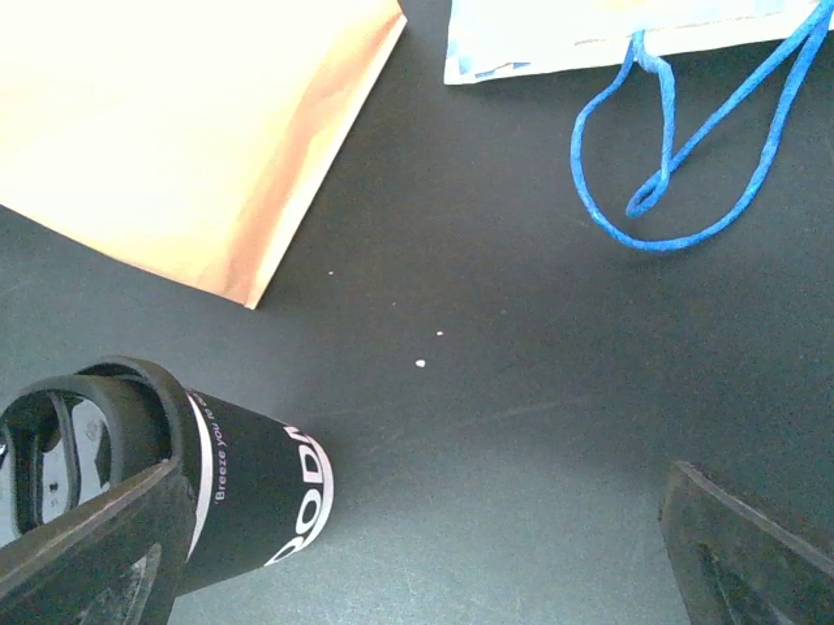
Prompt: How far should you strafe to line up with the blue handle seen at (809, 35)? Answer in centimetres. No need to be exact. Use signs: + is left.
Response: -16

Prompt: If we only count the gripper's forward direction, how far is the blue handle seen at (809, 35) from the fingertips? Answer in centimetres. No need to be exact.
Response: 17

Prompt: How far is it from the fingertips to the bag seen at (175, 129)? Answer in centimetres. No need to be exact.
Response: 21

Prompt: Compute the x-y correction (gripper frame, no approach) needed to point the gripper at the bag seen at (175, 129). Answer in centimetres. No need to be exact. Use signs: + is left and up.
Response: [11, 5]

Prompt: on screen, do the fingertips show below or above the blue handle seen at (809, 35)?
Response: below

